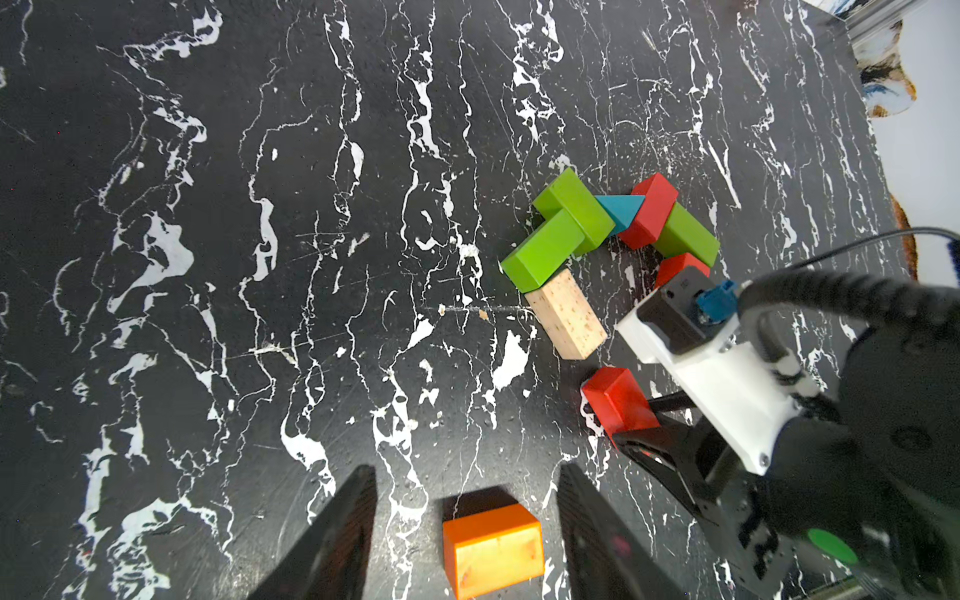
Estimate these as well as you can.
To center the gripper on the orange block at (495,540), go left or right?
right
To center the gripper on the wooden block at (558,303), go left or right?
right
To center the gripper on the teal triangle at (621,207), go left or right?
right
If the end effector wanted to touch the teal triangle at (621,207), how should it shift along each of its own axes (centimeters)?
right by 13 cm, then up by 2 cm, then forward by 22 cm
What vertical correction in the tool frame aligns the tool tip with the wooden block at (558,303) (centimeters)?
down by 3 cm
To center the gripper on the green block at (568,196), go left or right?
right
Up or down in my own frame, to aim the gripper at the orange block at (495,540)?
down
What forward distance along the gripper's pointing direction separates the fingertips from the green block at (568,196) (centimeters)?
~21 cm
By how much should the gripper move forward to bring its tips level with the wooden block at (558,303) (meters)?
~0.16 m
